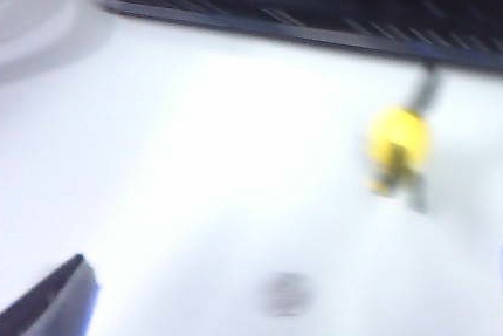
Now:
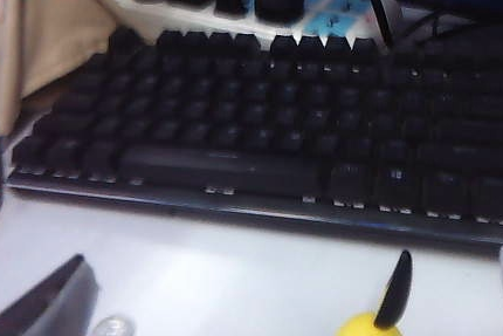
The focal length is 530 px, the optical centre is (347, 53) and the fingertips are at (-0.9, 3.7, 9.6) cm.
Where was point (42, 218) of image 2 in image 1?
[140, 36]
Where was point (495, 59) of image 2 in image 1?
out of view
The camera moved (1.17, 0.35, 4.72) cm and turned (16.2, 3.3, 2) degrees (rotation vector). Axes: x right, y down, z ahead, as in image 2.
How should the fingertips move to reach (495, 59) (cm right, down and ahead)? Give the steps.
In image 1: out of view, so can't triangulate
Depth by eye ≈ 32.2 cm
Right of the camera = (x - centre x) × depth / focal length = (495 - 347) × 32.2 / 530 = 9.0 cm
Down from the camera = (y - centre y) × depth / focal length = (59 - 53) × 32.2 / 530 = 0.4 cm
From the fingertips = (right, down, depth) - fingertips = (9.0, 0.4, 32.2) - (-0.9, 3.7, 9.6) = (9.9, -3.3, 22.6) cm
Is that point where the fingertips would close? no
